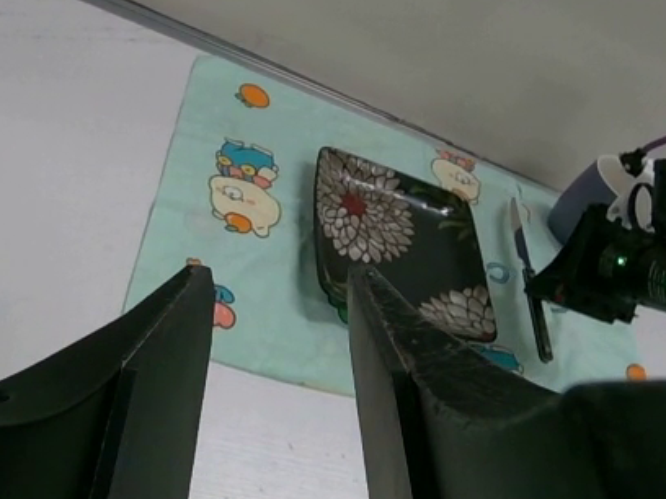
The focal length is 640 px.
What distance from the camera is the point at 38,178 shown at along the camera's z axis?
50.3cm

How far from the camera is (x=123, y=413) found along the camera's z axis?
0.256 ft

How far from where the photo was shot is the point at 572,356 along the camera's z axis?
682 millimetres

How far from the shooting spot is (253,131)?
0.66m

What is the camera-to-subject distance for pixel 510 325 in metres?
0.66

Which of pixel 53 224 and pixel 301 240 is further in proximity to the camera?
pixel 301 240

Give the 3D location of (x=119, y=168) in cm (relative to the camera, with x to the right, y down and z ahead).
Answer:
(-18.7, -7.1, 54.7)

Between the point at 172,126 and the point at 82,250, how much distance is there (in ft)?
0.57

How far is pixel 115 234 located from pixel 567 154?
616 mm

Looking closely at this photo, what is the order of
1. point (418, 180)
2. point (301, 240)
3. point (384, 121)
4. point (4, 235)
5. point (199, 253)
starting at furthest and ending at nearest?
point (384, 121) → point (418, 180) → point (301, 240) → point (199, 253) → point (4, 235)

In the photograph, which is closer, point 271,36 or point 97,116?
point 97,116

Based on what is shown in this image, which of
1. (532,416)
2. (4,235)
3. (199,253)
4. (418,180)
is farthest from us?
(418,180)

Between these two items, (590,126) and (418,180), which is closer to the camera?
(418,180)

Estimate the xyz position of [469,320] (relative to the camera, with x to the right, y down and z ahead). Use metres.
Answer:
(0.128, 0.066, 0.618)

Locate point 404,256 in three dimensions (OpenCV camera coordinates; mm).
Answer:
(70, 6, 641)

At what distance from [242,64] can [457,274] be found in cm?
33.5

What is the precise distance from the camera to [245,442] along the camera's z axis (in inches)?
18.25

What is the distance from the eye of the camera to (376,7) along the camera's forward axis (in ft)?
2.29

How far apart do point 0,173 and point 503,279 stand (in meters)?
0.50

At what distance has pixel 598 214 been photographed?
57.0 centimetres

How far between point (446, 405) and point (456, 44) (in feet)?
2.38

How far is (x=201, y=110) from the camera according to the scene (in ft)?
2.09

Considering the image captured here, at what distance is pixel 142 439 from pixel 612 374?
0.70 metres
